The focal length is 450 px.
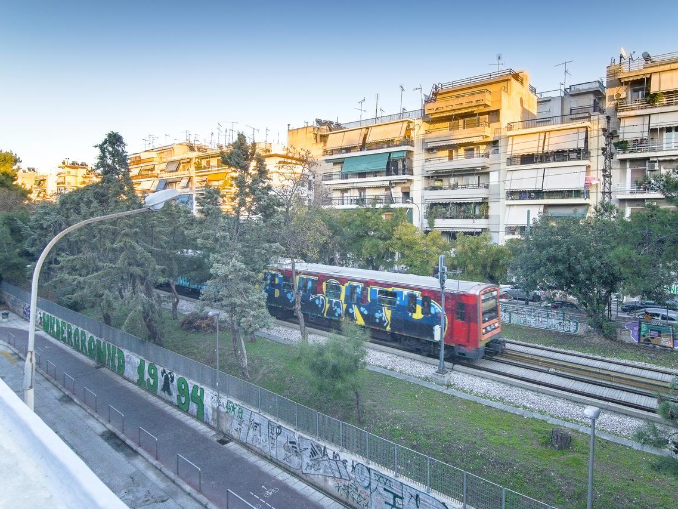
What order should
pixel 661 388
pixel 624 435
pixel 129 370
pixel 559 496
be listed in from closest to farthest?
pixel 559 496, pixel 624 435, pixel 661 388, pixel 129 370

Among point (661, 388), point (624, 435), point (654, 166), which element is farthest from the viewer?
point (654, 166)

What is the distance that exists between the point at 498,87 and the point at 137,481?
38564mm

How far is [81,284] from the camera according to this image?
2085 cm

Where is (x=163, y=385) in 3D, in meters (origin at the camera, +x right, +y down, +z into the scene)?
(-7.21, 5.36, 18.72)

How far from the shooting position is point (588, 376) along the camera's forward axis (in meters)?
16.6

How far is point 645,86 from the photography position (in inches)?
1326

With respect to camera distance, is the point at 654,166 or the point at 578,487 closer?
the point at 578,487

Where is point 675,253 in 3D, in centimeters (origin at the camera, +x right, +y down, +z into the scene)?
(981, -2, 1287)

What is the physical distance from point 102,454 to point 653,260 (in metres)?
18.2

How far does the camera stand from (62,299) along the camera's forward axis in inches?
1113

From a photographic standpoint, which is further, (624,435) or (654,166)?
(654,166)

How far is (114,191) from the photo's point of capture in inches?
837

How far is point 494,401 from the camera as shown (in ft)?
47.3

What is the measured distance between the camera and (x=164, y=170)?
68.8 m

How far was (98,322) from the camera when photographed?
2351cm

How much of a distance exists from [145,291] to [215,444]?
8.99 meters

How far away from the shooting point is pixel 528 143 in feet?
121

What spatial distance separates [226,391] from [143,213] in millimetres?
10874

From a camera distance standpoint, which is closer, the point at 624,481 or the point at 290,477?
the point at 624,481

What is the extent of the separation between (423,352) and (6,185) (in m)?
49.5

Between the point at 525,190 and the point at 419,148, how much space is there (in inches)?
444

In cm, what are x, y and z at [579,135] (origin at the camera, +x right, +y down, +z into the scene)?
(1870, -927, 3452)
